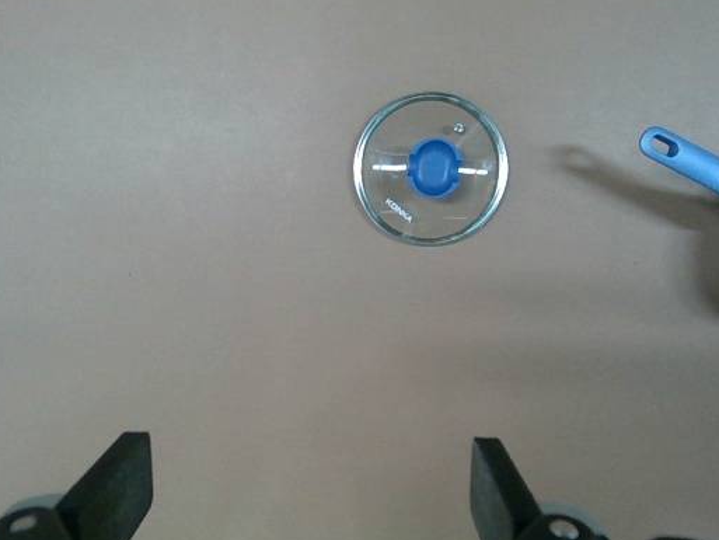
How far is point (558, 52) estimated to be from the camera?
1.986ft

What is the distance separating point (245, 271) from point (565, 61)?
43.6 cm

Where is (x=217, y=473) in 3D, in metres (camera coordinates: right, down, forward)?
(-0.178, 0.256, 0.680)

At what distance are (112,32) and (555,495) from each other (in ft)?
2.506

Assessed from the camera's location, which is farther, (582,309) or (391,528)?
(391,528)

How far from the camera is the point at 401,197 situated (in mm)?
629

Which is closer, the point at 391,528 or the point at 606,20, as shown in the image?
the point at 606,20

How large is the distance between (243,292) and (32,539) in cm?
55.4

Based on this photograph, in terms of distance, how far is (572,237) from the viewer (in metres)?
0.632

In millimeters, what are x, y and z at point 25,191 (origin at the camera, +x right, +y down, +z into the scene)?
(-401, -94, 637)

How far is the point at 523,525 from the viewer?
4.51 inches

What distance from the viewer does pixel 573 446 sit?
0.666 metres

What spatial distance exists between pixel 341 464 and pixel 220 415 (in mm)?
161

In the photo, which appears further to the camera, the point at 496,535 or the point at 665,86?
the point at 665,86

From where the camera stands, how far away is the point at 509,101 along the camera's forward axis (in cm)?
61.3

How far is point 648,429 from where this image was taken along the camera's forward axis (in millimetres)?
661

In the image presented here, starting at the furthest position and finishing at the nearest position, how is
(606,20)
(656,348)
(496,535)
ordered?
(656,348) > (606,20) > (496,535)

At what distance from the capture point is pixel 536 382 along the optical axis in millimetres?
656

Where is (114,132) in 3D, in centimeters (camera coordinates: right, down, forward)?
(-28.8, -16.1, 62.6)

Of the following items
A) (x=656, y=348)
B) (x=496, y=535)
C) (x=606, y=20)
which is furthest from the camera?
(x=656, y=348)

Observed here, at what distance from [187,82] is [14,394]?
0.446 m

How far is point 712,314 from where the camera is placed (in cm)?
64.1

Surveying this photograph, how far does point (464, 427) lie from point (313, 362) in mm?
200
